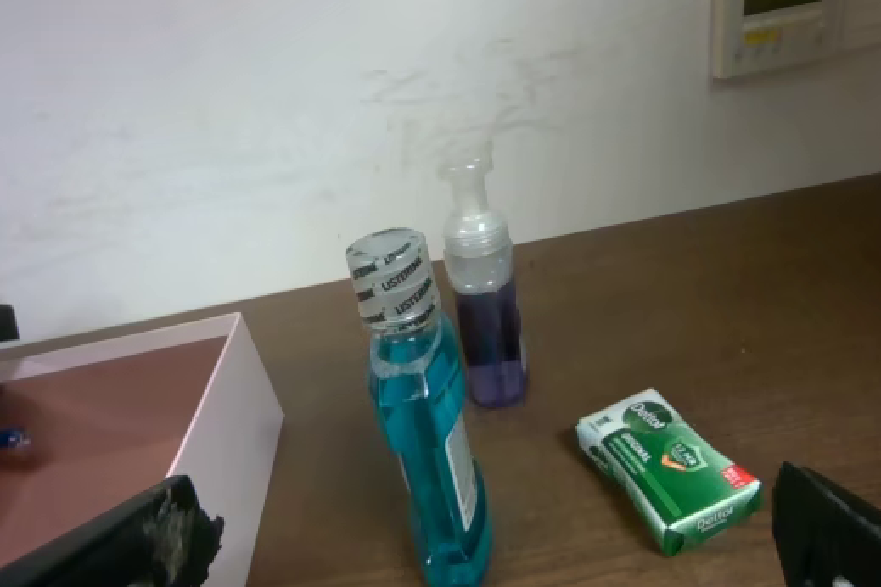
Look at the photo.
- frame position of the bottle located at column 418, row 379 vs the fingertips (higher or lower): higher
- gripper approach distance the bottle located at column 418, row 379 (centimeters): 10.9
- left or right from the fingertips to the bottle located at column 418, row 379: left
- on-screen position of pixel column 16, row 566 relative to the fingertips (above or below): below
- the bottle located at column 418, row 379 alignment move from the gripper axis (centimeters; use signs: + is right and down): (-1.8, 4.4)
